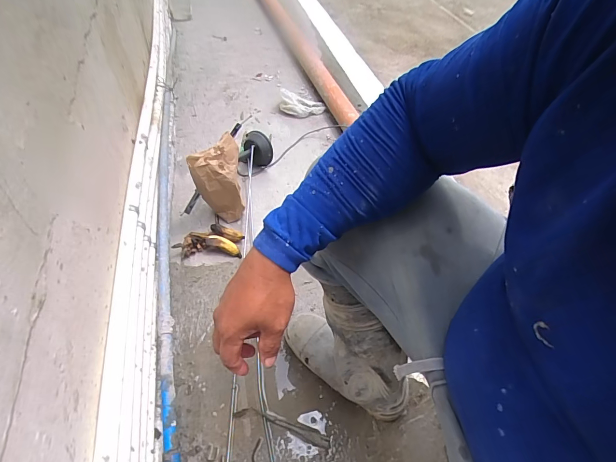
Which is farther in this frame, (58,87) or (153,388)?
(153,388)

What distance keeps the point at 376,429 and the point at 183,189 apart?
823mm

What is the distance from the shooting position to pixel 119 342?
502 millimetres

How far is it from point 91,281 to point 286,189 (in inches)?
27.29

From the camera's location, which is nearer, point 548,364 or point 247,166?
point 548,364

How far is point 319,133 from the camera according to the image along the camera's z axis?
1.28 meters

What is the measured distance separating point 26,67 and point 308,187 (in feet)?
1.10

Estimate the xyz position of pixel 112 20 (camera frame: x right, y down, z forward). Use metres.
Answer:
(-0.399, -0.429, 0.691)

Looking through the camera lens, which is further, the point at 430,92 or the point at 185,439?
the point at 185,439

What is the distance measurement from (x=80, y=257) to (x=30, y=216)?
4.57 inches

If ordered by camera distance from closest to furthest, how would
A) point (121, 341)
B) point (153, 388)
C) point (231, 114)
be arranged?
point (121, 341)
point (153, 388)
point (231, 114)

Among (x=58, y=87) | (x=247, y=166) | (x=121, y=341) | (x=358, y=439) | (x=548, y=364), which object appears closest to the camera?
(x=548, y=364)

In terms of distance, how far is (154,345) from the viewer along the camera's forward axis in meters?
0.64

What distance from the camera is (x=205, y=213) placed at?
97.4 cm

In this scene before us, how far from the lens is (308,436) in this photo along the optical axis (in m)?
0.66

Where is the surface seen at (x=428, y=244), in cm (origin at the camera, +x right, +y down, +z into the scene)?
(15.0, 1.7, 42.2)

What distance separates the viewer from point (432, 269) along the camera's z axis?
1.353 feet

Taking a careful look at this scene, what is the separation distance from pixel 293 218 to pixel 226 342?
157 mm

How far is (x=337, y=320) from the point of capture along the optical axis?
0.57m

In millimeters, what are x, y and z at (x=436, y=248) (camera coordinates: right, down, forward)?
(161, 21, 423)

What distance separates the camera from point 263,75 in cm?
145.7

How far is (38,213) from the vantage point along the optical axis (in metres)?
0.37

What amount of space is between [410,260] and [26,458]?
1.383 ft
